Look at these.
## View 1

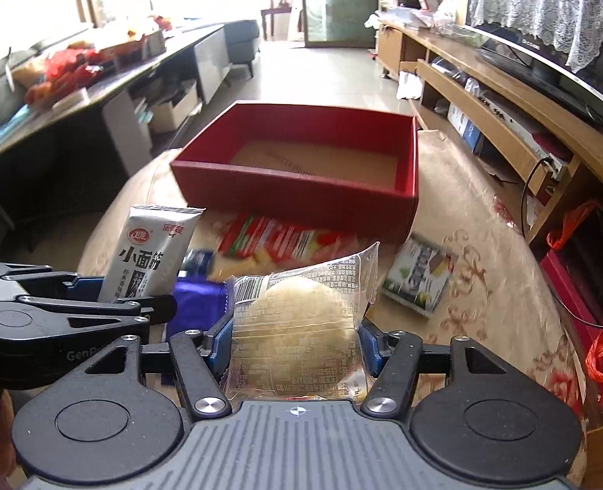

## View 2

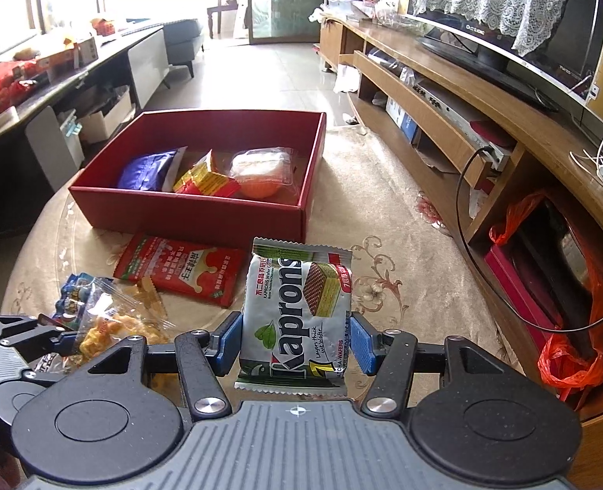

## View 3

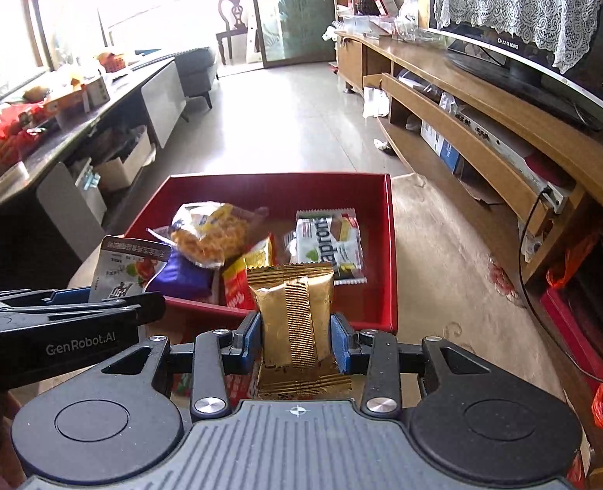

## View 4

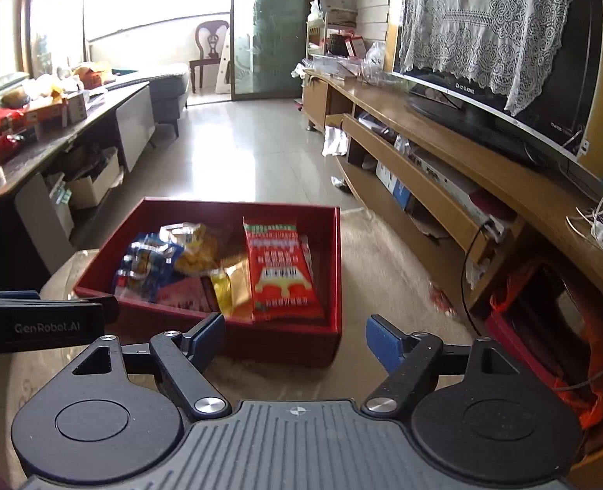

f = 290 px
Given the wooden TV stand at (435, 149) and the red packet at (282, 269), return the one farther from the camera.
The wooden TV stand.
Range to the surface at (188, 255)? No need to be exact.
0.31 m.
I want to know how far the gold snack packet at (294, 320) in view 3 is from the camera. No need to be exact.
0.13 m.
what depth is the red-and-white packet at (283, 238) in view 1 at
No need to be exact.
0.31 m.
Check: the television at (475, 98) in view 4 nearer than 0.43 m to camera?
No.
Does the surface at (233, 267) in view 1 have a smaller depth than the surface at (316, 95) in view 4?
Yes.
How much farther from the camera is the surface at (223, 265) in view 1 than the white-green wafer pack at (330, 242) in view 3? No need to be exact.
0.04 m.
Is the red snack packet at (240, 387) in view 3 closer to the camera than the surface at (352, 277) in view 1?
No.
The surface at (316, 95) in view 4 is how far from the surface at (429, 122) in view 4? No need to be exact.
0.88 m.
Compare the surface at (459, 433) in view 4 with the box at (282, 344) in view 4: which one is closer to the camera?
The surface at (459, 433) in view 4.
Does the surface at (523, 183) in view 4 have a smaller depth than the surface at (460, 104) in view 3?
Yes.
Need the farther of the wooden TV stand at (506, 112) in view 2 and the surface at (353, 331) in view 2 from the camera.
The wooden TV stand at (506, 112) in view 2.
